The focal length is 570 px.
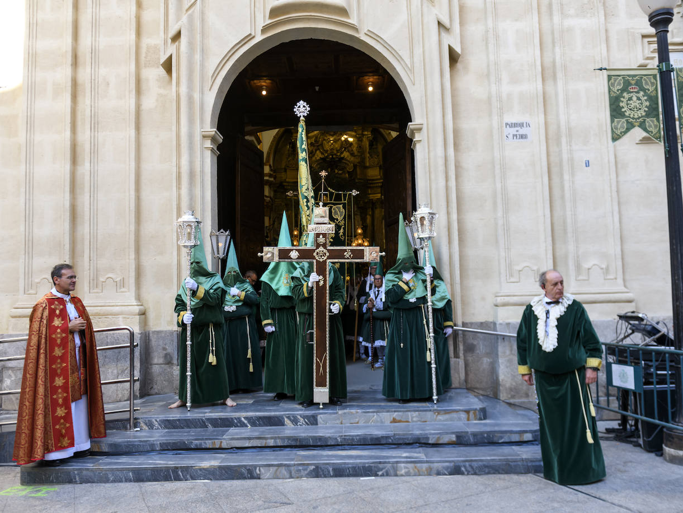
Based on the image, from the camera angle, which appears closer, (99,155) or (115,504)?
(115,504)

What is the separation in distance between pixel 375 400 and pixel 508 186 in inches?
142

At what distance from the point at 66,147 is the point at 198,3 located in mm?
2920

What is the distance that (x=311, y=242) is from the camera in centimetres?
717

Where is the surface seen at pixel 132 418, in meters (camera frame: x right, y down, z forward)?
(-2.34, 1.81, 6.29)

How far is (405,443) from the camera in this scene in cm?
592

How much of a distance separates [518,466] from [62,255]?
263 inches

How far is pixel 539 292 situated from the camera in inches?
314

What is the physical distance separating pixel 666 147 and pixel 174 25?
6.81 metres

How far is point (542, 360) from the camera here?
198 inches

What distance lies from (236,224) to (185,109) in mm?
3297

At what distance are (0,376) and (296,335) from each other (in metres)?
4.16

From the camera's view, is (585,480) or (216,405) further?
(216,405)

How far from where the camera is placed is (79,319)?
5732 millimetres

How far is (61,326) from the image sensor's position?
18.3 feet

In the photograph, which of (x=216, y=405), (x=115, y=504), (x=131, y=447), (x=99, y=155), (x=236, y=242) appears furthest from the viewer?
(x=236, y=242)

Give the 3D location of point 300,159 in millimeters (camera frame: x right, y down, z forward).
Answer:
(-595, -1386, 8146)

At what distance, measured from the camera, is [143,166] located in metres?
8.49

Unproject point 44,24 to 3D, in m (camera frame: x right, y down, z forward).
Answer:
(-4.56, -3.56, 8.63)

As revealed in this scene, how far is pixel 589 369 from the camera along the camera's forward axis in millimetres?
5014

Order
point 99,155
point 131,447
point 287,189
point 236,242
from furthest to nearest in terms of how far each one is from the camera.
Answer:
point 287,189, point 236,242, point 99,155, point 131,447

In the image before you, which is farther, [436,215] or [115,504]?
[436,215]

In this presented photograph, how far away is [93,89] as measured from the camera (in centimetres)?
849
